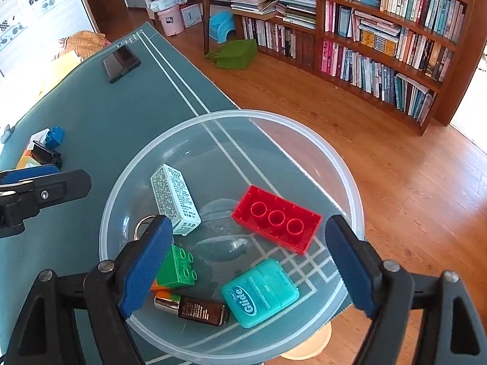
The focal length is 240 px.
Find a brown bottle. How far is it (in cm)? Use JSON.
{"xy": [195, 309], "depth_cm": 14.3}
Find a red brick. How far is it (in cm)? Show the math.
Position in the image: (278, 219)
Opposite edges: (239, 201), (313, 236)
Apparent span = sqrt((313 - 239)^2 + (236 - 201)^2) = 82 px
Actual span: about 6.3 cm
Distance = focal length * actual span / apparent span = 240 * 6.3 / 82 = 18.4 cm
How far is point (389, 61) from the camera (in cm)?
101.2
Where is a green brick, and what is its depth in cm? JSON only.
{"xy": [178, 267], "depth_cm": 15.9}
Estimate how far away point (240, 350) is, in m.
0.134
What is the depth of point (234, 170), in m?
0.234
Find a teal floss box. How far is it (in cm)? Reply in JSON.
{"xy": [260, 292], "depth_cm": 14.7}
